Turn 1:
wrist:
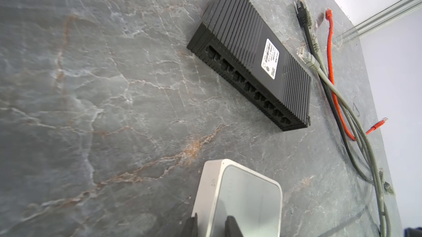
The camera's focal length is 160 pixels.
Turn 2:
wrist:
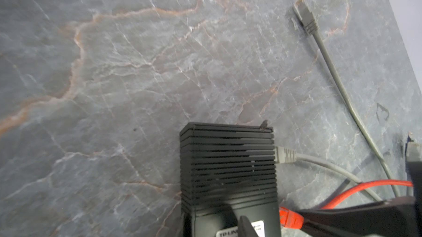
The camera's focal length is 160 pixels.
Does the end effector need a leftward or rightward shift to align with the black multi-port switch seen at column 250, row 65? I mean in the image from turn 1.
Right!
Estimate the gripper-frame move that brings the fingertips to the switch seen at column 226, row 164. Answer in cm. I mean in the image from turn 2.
You'd move 1.2 centimetres to the right, 2.9 centimetres up and 2.0 centimetres forward.
